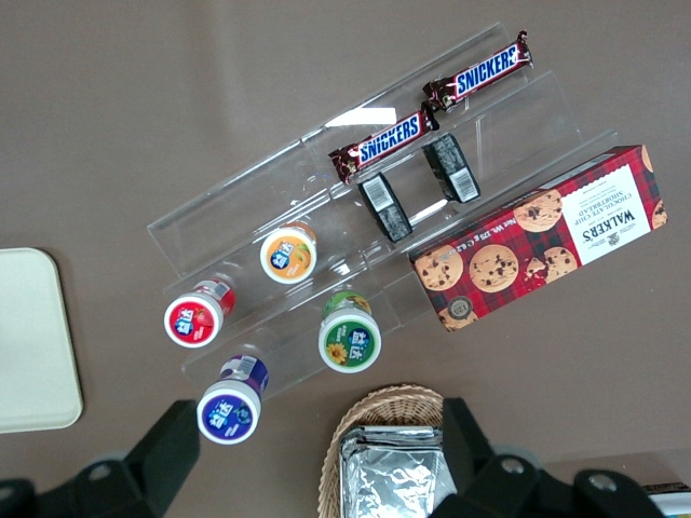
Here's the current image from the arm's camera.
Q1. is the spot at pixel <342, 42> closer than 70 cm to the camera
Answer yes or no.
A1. Yes

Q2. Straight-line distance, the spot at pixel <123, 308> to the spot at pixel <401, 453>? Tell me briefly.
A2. I get 41.3 cm.

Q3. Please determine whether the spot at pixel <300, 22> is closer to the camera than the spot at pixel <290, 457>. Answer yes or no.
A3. Yes

